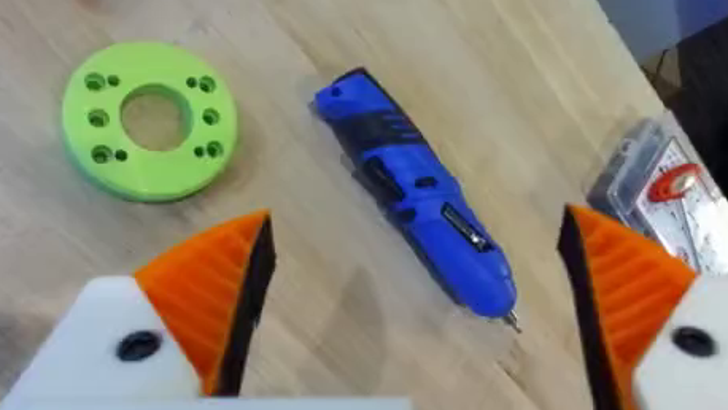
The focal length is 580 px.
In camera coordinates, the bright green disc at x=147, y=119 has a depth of 0.335m.
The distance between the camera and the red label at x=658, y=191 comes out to 0.505m.
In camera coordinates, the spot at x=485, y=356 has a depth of 0.440m.
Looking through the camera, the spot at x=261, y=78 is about 0.377m away.
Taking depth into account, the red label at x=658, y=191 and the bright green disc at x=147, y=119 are 0.424m apart.
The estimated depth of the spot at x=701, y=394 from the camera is 0.106m.
